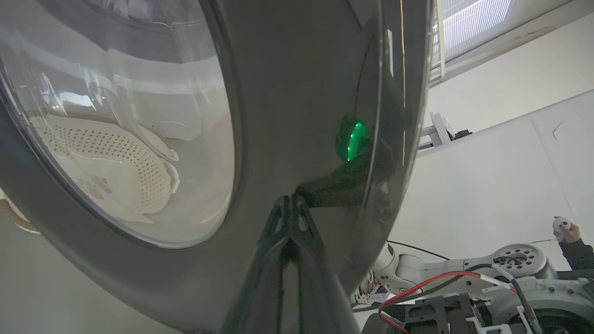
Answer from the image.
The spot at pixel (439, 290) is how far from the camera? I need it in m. 0.433 metres
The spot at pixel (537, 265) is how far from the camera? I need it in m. 0.366 metres
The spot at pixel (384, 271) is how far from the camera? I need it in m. 0.493 metres
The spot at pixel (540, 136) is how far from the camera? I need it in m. 1.382 metres
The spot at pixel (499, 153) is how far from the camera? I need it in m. 1.491 metres
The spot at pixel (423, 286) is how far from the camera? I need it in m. 0.448 metres
